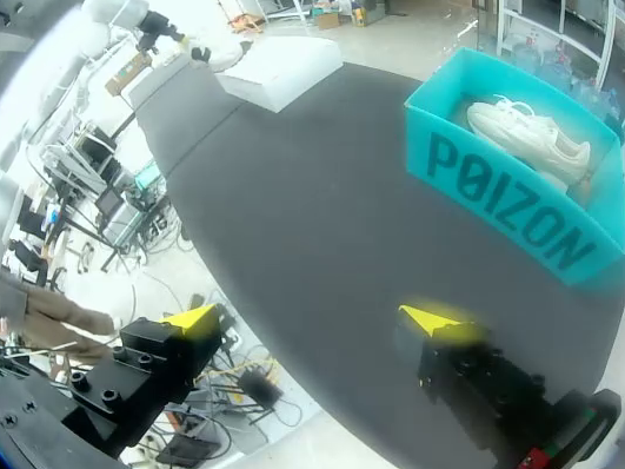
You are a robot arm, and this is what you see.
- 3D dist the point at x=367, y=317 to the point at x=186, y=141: 78.5 centimetres.
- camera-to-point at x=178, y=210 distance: 60.0 centimetres.
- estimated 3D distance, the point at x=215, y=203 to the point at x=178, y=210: 13.9 centimetres.
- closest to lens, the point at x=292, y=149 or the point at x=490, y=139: The point at x=490, y=139.
